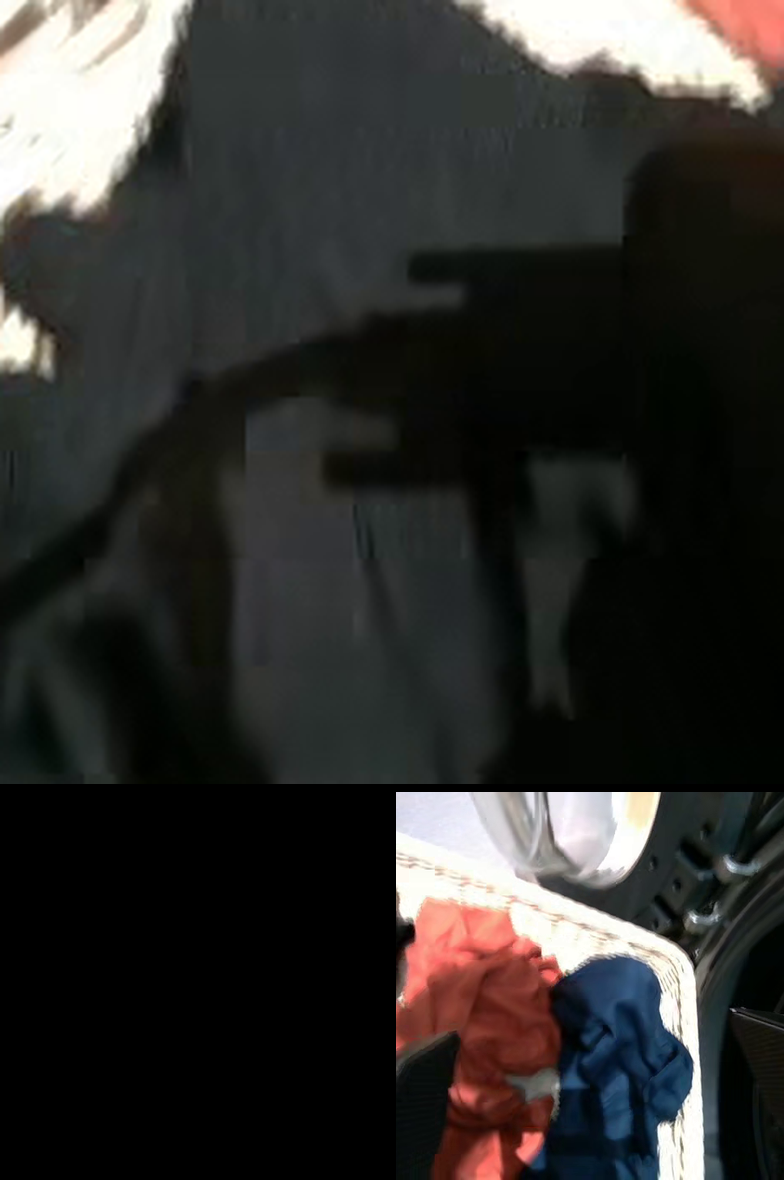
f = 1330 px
What's the range from the camera to the black garment @ (345, 496)? (Unit: m) -> About 0.166 meters.
What's the depth to the spot at pixel (462, 305)? (Unit: m) -> About 0.164 meters.
What is the true 3D distance from the black garment @ (345, 496) to the spot at pixel (506, 308)? (Unit: m) -> About 0.031 meters.
Compute the depth of the spot at pixel (365, 236) in camera coordinates. (Unit: m) -> About 0.165 meters.
